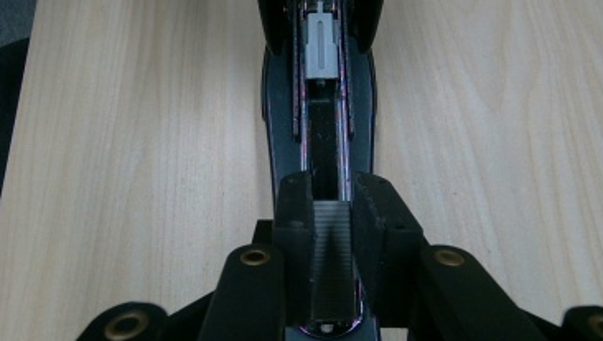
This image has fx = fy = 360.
(1) Which one is more in the foreground, point 73,307 or point 534,79?
1. point 534,79
2. point 73,307
Solution: 2
(2) Which one is more in the foreground, point 430,89 or point 191,295?
1. point 191,295
2. point 430,89
Solution: 1
(3) Which one is more in the foreground, point 257,149 or point 224,318?
1. point 257,149
2. point 224,318
Solution: 2
(4) How far back from the lens is point 182,298?
1. 22 centimetres
2. 15 centimetres
Solution: 2
